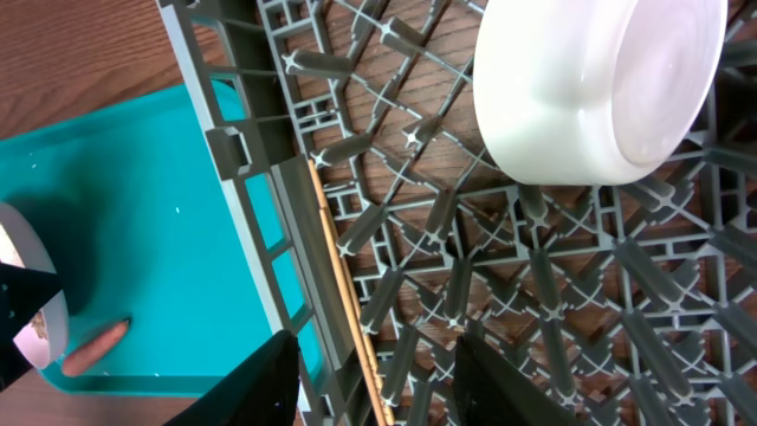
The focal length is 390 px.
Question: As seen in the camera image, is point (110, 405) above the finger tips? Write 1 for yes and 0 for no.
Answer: 0

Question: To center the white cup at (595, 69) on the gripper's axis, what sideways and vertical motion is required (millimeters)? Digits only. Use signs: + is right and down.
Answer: +75, -61

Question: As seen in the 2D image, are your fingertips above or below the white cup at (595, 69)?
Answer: below

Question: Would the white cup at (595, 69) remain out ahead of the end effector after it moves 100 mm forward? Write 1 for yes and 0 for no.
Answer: 0

